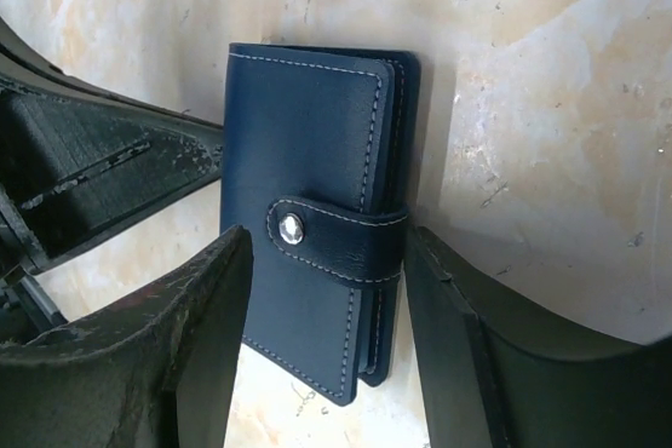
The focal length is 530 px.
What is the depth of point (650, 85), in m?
0.108
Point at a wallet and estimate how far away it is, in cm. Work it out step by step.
Position in the image: (320, 102)
Edges: (307, 384), (324, 49)
Span in the image = √((324 - 307)² + (384 - 49)²) = 335 px
Actual span ≈ 10.5 cm
Distance = focal length × actual span / span in the image = 530 × 10.5 / 335 = 16.6 cm
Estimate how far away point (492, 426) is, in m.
0.070
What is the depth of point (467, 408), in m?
0.082
